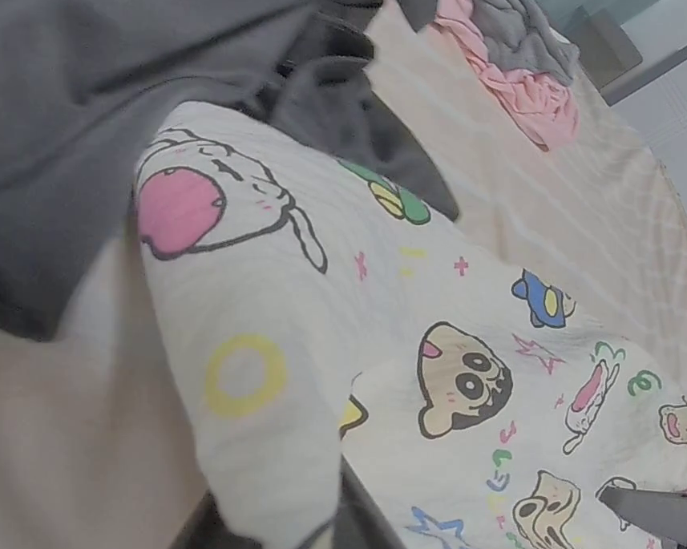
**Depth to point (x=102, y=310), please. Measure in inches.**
Approximately 3.8 inches.

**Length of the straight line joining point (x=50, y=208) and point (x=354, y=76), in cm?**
12.9 centimeters or so.

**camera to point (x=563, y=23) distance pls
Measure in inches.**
It's 59.2 inches away.

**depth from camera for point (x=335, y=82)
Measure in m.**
Its depth is about 0.149 meters.

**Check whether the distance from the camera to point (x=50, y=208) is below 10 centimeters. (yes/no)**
yes

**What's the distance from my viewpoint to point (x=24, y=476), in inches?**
2.9 inches.

